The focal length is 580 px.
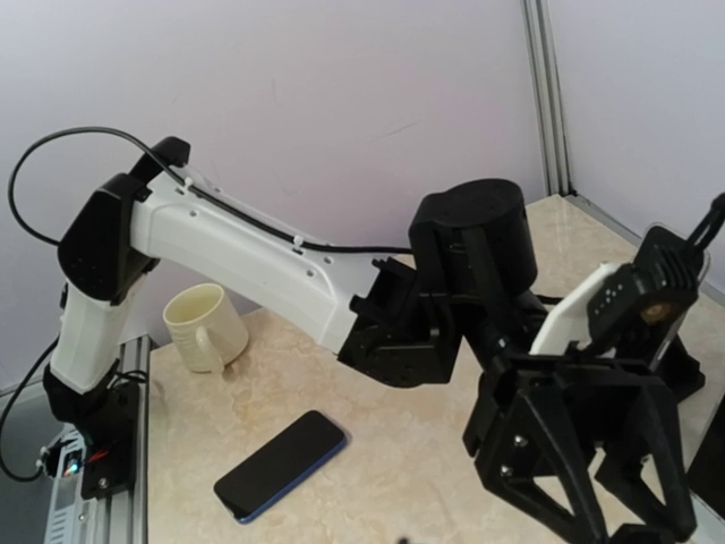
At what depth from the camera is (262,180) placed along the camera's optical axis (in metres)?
0.838

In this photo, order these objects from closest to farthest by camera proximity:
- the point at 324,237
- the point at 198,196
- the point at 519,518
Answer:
the point at 198,196, the point at 519,518, the point at 324,237

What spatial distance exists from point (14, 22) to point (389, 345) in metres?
0.643

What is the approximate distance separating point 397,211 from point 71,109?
50.8cm

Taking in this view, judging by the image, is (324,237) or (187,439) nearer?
(187,439)

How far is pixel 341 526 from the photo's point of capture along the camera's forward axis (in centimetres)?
52.5

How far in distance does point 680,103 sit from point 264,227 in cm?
52.8

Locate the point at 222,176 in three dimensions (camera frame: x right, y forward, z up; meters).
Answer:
(-0.194, 0.817, 0.139)

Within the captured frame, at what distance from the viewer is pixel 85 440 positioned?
680mm

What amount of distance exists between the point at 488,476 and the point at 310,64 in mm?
646

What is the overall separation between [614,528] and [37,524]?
2.070ft

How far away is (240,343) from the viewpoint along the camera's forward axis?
2.594 feet

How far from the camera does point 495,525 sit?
48.4 centimetres

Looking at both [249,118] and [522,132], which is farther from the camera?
[522,132]

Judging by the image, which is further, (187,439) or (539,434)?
(187,439)

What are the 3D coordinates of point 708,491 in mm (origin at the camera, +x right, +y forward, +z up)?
(279, 400, -174)

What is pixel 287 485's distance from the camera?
57.3 cm

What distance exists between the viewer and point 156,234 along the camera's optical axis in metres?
0.398

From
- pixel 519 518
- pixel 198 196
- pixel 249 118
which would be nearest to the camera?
pixel 198 196

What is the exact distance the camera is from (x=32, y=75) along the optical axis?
2.224 ft

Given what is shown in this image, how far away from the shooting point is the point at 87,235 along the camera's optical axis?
408 millimetres

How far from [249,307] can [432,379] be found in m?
0.575

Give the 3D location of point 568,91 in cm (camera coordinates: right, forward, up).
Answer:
(33.1, 85.3, 28.4)
